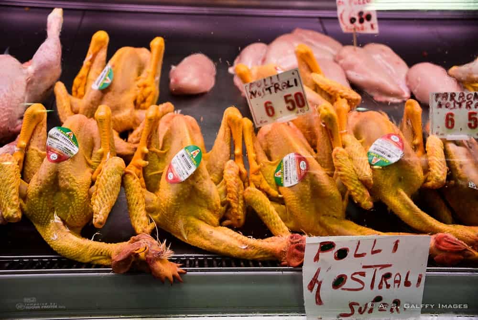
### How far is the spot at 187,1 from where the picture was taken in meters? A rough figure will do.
1.5

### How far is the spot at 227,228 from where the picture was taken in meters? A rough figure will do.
1.4

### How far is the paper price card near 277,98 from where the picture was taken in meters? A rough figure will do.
1.4

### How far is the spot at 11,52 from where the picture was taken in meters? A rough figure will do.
1.5

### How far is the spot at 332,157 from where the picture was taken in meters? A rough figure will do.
1.4

